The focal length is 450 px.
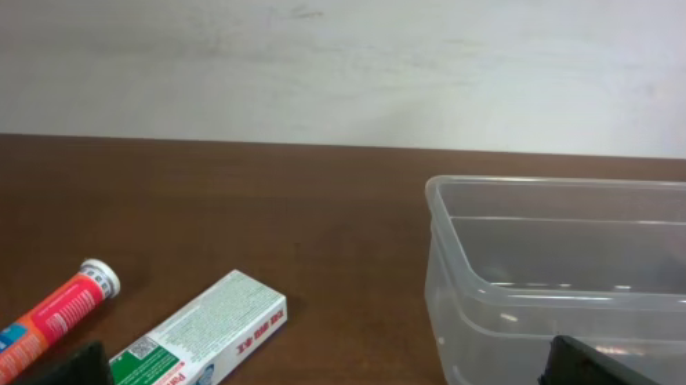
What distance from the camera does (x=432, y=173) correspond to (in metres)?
0.572

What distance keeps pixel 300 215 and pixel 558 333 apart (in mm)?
285

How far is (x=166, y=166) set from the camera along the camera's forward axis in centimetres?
55.9

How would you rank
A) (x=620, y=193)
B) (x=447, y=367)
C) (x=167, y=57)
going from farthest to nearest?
(x=167, y=57) > (x=620, y=193) > (x=447, y=367)

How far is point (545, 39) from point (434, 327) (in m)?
0.427

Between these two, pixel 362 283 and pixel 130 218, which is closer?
pixel 362 283

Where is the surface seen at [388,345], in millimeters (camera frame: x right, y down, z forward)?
(33, 110, 320)

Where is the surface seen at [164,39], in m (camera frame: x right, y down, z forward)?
(-0.228, -0.196, 0.572)

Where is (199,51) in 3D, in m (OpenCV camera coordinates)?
(-0.186, -0.182, 0.579)

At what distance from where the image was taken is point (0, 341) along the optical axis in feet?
0.886

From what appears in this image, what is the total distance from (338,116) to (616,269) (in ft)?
1.246

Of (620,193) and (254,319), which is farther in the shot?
(620,193)

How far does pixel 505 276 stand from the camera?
37.6 centimetres

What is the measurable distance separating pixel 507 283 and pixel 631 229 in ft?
0.337

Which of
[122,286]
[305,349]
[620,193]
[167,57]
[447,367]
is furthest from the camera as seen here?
[167,57]

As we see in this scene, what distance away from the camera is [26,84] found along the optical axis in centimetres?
59.9

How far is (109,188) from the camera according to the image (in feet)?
1.653

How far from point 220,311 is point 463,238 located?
0.630ft

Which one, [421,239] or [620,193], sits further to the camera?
[421,239]

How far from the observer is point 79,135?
2.077ft

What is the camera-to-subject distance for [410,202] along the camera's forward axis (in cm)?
50.2

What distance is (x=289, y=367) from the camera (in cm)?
29.8

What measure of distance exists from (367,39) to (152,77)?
0.289 m
